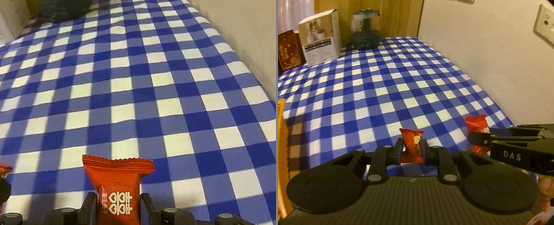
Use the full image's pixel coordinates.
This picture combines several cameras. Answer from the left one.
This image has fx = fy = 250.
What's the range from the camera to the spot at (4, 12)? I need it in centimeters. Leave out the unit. 46.0
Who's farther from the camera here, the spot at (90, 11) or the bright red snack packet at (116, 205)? spot at (90, 11)
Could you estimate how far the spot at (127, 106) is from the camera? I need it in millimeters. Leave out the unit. 301
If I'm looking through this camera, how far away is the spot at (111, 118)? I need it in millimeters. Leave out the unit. 290
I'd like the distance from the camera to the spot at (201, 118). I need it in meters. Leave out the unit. 0.275
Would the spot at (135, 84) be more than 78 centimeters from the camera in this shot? Nope.
